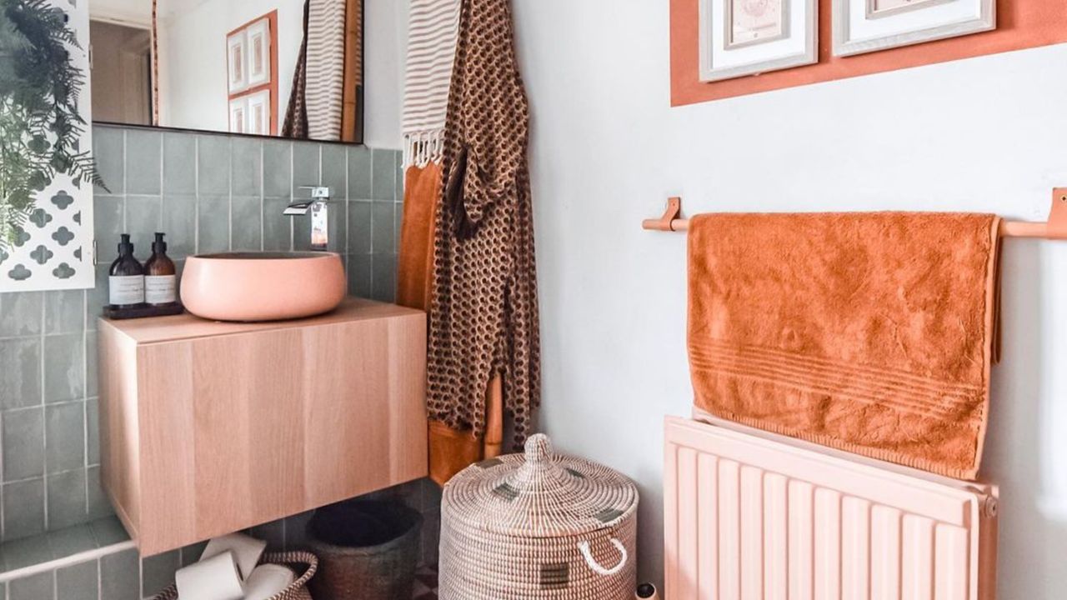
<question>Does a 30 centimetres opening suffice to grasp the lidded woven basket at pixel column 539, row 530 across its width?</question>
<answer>No</answer>
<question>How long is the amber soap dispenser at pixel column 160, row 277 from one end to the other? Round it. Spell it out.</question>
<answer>Nineteen centimetres</answer>
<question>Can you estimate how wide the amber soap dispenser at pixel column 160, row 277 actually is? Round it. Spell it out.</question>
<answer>Eight centimetres</answer>
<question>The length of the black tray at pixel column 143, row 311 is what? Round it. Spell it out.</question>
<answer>Twenty centimetres</answer>
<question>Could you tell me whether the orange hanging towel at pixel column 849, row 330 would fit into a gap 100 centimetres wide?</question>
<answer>Yes</answer>
